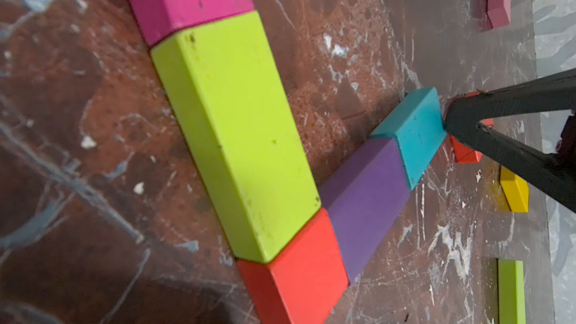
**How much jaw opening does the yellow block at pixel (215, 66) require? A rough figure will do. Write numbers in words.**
three centimetres

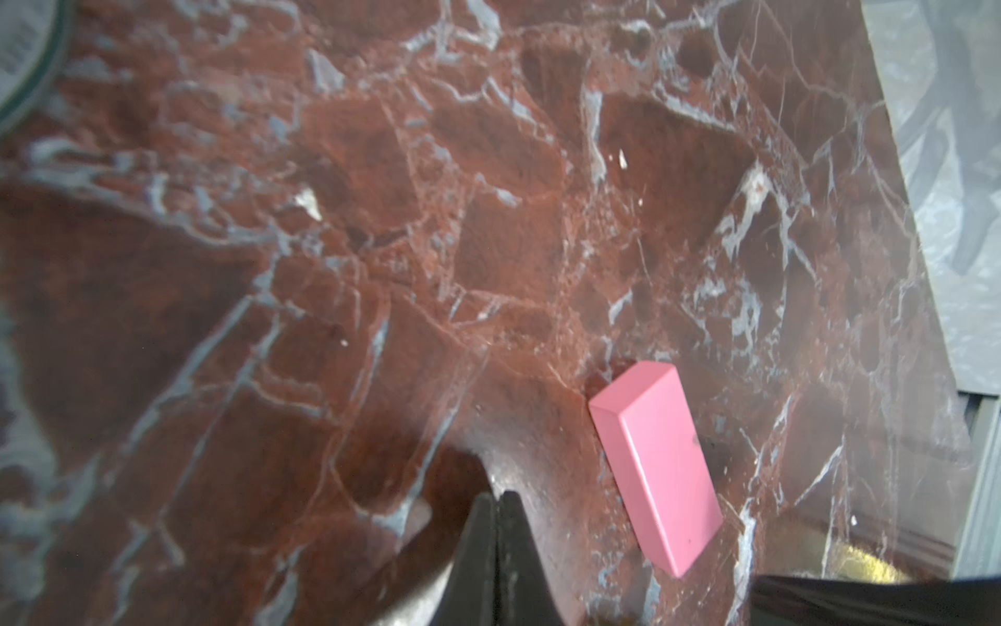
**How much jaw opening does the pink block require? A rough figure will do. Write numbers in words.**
three centimetres

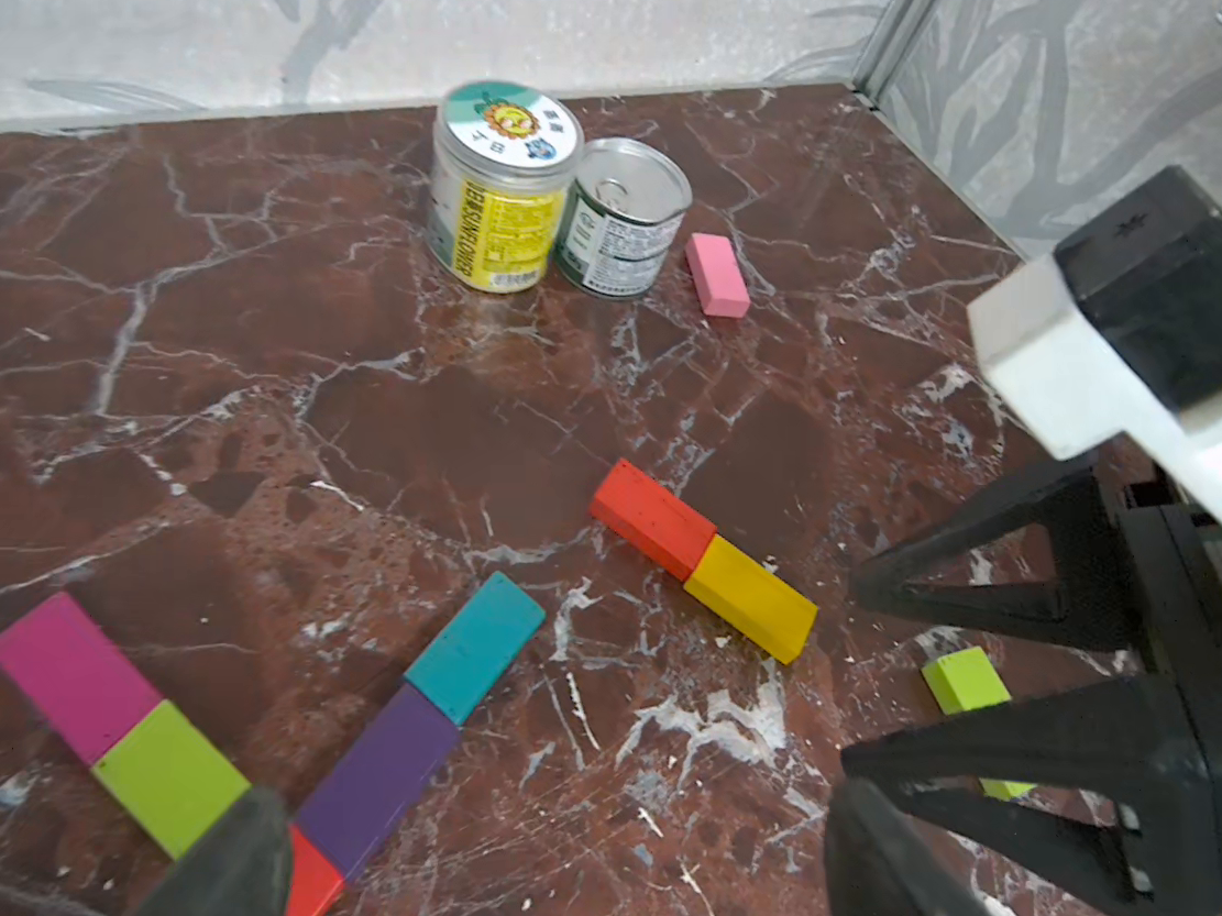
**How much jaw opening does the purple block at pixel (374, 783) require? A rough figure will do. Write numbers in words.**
three centimetres

